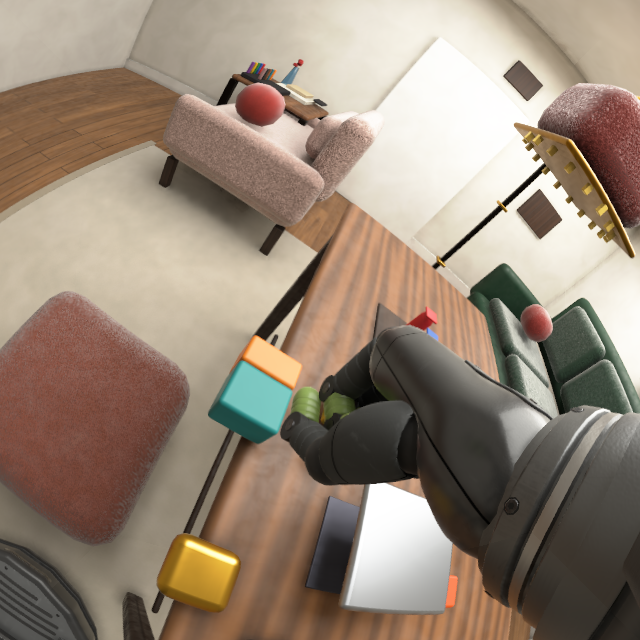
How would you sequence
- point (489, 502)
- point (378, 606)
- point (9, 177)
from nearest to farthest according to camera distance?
point (489, 502) → point (378, 606) → point (9, 177)

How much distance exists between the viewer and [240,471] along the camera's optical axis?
306 mm

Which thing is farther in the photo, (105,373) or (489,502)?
(105,373)

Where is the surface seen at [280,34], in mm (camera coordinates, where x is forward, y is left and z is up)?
(2010, 363, 2625)

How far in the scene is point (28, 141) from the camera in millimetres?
1124

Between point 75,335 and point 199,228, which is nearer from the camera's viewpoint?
point 75,335

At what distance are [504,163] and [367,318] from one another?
2.818 meters

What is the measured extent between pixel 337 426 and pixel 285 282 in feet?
5.358

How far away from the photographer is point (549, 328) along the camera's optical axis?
1852 mm

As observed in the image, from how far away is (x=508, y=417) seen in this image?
6.7cm

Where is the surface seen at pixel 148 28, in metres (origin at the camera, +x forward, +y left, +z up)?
(1.982, 1.890, 3.212)

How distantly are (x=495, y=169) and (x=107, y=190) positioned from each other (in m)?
3.107

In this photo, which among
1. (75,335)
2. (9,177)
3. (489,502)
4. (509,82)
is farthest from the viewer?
(509,82)

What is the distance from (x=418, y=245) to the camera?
3.124 metres

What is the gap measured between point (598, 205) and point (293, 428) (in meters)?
1.658

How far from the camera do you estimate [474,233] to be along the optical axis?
187.3cm

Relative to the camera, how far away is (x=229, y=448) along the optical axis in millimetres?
1032

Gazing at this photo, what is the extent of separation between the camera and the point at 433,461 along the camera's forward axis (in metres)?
0.073

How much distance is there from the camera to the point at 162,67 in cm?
231.9

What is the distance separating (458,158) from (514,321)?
1539 mm

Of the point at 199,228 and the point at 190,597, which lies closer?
the point at 190,597

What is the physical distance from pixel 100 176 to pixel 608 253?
4.707m

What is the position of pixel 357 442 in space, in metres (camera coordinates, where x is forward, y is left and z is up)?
(0.098, -0.012, -0.041)
